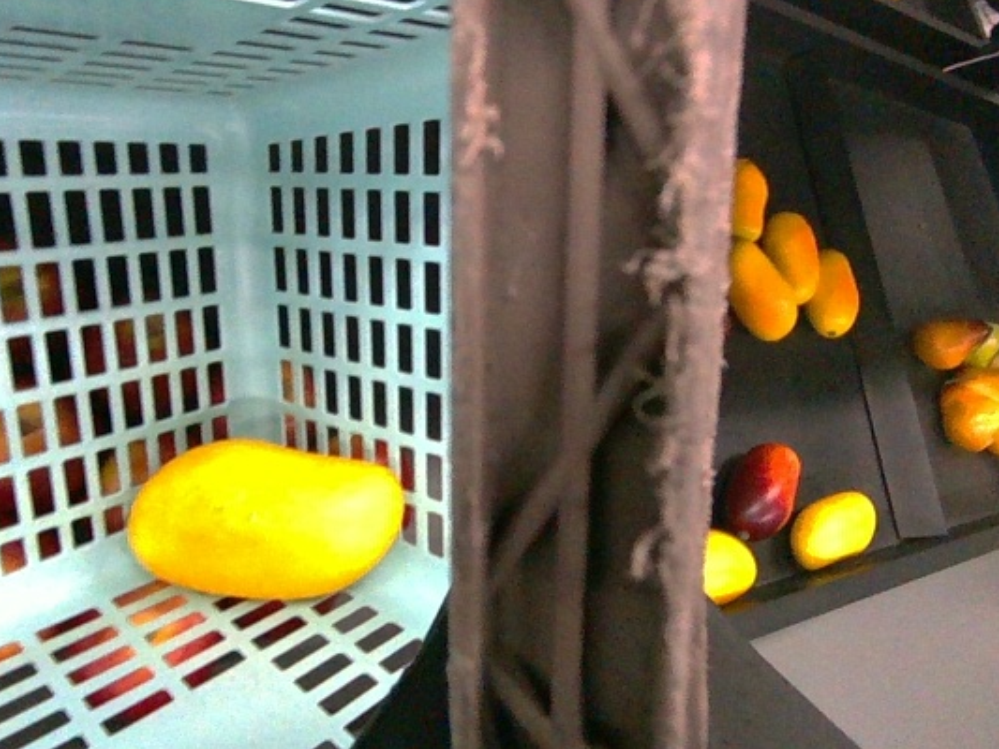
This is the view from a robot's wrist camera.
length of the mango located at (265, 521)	4 inches
